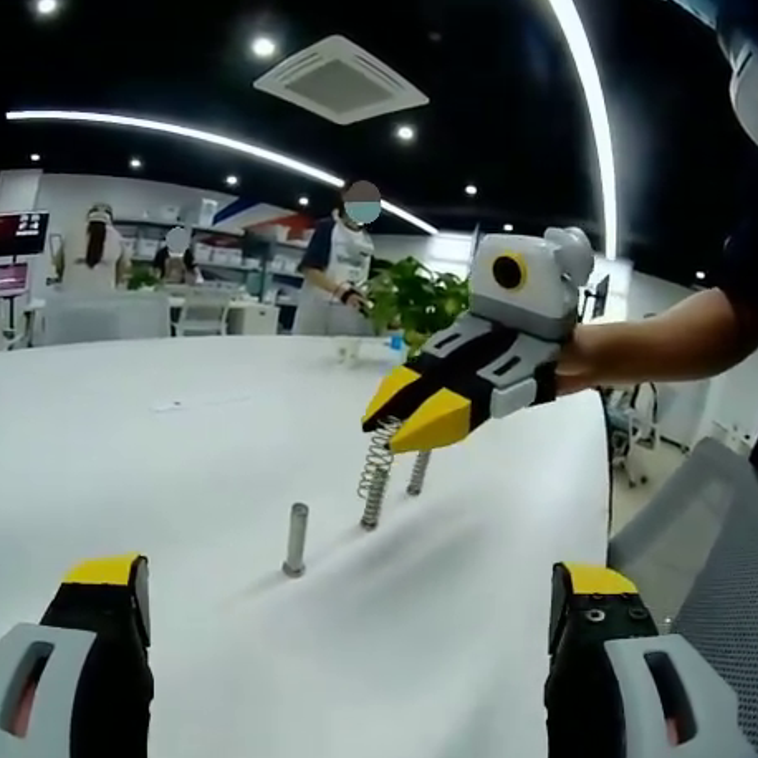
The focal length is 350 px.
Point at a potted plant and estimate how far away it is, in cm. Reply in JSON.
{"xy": [416, 298], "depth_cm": 87.9}
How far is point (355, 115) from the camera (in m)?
2.25
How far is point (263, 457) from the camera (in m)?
0.39
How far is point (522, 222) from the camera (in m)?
4.16
